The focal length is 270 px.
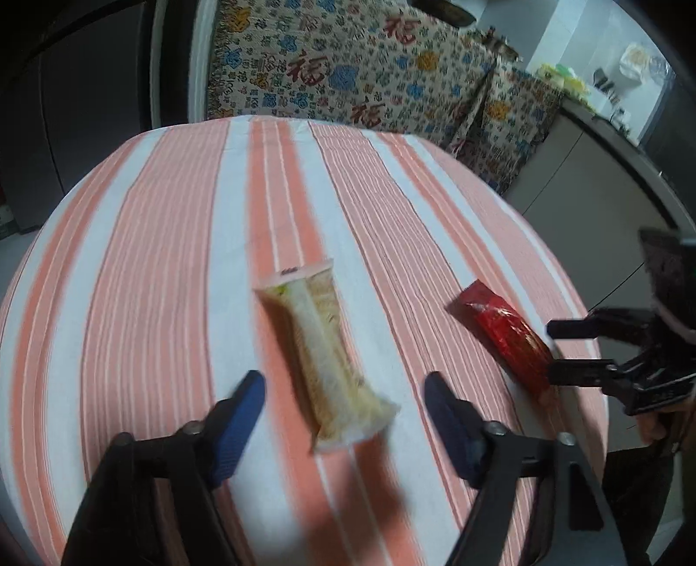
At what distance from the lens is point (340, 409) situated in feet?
0.400

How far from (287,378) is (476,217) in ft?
0.979

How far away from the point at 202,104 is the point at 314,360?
86.9 cm

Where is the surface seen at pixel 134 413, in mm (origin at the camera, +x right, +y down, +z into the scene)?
(-110, 61, 100)

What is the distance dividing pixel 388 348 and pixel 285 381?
0.068 metres

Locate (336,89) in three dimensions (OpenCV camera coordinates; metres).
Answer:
(-0.020, -0.676, 0.669)

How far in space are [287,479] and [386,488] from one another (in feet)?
0.174

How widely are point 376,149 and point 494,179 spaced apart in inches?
30.13

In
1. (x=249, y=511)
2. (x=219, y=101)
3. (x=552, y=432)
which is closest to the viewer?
(x=249, y=511)

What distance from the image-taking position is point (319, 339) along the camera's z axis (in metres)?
0.134

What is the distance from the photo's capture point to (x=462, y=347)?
18.4 centimetres

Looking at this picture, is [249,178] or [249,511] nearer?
[249,511]

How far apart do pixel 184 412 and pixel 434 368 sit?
0.505ft

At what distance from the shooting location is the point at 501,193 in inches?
32.56

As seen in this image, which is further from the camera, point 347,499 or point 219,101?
point 219,101

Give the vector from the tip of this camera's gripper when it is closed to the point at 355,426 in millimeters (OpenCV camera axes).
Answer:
(7, 29, -8)

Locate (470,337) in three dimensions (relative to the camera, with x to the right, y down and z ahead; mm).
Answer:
(101, 30, 191)

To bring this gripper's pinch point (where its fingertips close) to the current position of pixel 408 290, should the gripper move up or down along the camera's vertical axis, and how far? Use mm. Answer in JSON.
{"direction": "up", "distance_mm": 41}

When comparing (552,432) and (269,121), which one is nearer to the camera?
(552,432)

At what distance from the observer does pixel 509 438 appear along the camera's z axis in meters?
0.063

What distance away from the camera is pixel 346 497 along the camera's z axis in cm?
11.0

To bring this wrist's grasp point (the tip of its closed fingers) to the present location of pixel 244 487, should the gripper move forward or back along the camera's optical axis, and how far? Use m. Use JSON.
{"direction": "back", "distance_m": 0.030}

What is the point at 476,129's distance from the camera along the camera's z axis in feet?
2.619

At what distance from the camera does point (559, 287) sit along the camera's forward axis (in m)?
0.278

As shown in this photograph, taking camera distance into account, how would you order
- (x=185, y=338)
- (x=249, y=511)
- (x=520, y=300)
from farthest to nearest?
(x=520, y=300)
(x=185, y=338)
(x=249, y=511)

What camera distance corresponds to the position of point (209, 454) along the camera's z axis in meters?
0.062

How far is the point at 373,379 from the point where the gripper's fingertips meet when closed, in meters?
0.031
